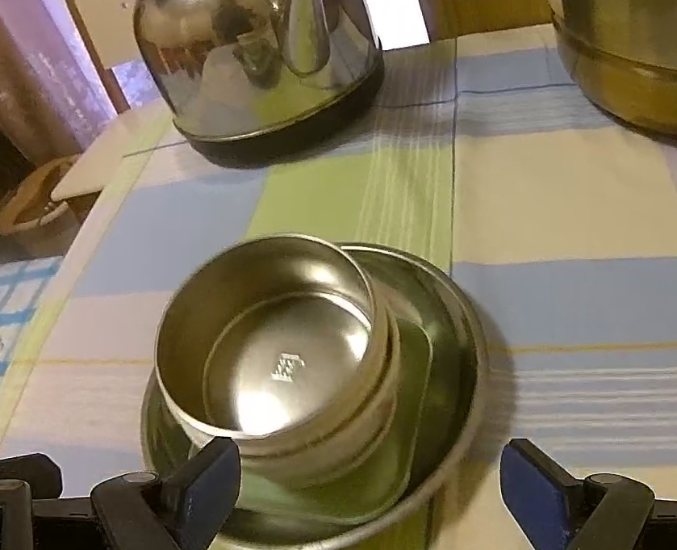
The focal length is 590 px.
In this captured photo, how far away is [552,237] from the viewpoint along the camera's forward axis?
388mm

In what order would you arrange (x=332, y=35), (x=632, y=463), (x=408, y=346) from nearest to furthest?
(x=632, y=463) < (x=408, y=346) < (x=332, y=35)

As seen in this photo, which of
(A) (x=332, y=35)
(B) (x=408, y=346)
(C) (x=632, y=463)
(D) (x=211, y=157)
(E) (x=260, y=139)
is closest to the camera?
(C) (x=632, y=463)

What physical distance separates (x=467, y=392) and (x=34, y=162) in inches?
88.12

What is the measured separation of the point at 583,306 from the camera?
1.122ft

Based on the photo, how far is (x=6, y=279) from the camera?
113.0 centimetres

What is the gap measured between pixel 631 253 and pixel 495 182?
0.407 feet

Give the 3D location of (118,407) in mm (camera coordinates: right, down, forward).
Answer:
(-161, 94, 411)

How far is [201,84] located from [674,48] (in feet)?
1.272

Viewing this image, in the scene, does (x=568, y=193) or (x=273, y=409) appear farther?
(x=568, y=193)

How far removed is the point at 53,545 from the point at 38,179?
7.196 feet

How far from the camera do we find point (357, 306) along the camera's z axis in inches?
12.29

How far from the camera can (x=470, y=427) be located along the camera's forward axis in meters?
0.286

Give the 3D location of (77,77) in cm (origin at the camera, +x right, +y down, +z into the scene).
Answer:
(-83.5, -63.3, 172.2)

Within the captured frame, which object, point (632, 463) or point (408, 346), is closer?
point (632, 463)

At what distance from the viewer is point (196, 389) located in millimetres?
309

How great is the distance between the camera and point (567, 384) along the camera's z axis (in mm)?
313

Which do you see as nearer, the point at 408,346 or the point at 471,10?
the point at 408,346

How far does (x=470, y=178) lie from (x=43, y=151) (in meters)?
2.035

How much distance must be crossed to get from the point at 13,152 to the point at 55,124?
300 millimetres

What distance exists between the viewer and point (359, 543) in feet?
0.957

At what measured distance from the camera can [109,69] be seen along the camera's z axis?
1618mm

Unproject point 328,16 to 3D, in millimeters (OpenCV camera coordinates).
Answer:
(-10, -218, 477)
